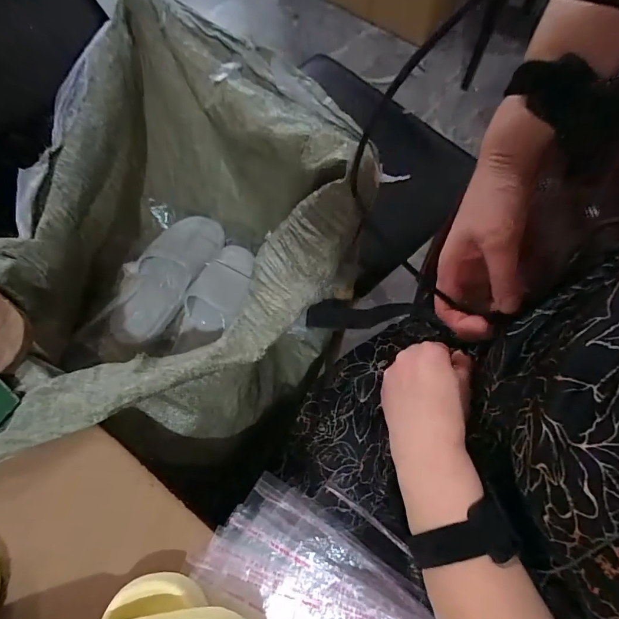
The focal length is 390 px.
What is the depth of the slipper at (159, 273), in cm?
67.9
